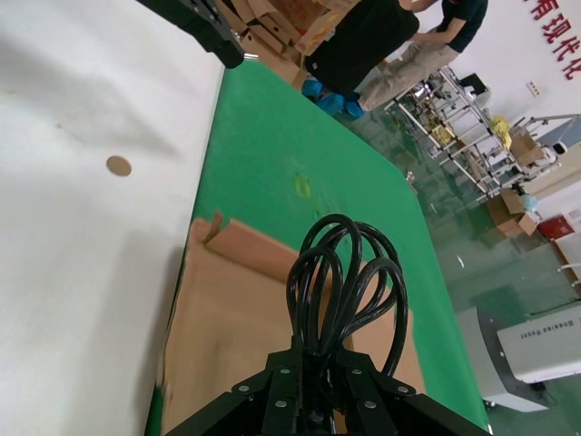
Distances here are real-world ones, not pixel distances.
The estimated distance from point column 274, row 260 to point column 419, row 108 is 446.7 centimeters.
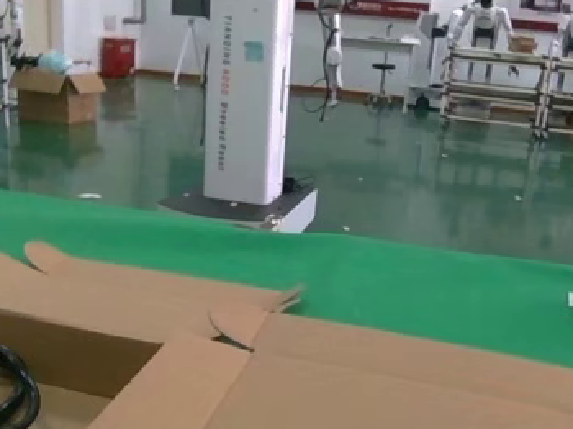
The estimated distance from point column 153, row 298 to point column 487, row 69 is 621.3 centimeters.
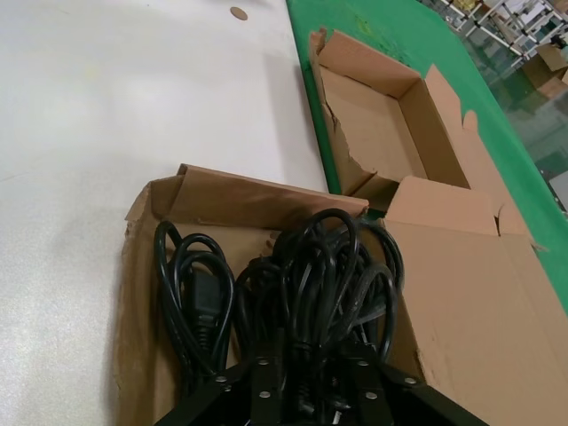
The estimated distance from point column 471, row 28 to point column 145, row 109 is 506.5 centimeters.
